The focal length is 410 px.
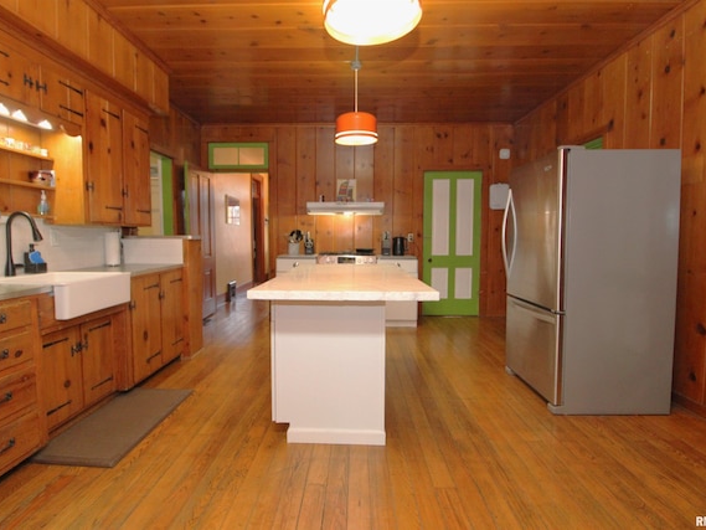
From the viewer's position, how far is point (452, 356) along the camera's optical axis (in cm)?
391

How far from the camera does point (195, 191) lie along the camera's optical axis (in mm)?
5014

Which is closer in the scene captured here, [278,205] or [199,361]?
[199,361]

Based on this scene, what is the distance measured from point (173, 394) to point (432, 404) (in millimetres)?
1837

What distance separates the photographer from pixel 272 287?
6.54 ft

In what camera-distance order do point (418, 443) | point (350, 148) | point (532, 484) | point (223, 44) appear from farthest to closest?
point (350, 148) > point (223, 44) > point (418, 443) > point (532, 484)

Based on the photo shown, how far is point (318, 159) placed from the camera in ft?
18.6

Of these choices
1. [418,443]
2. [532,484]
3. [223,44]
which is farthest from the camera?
[223,44]

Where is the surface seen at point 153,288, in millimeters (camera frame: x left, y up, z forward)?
(1583, -186, 3174)

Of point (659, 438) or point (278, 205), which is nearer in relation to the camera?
point (659, 438)

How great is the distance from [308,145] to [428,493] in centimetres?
478

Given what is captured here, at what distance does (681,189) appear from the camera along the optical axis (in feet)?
9.45

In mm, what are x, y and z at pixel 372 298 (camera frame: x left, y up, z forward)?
(-89, -153, 1870)

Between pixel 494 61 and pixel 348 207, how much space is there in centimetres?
217

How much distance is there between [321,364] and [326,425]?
350mm

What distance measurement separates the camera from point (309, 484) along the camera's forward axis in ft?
6.18

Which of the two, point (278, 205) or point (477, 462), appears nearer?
point (477, 462)

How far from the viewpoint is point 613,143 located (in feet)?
11.8

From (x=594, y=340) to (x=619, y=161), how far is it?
1.12 meters

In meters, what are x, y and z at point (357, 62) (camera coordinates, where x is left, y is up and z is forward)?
(-0.03, 1.51, 3.04)

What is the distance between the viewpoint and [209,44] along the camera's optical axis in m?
3.29

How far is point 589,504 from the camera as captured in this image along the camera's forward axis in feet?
5.85

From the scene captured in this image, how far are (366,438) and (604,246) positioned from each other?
6.15ft
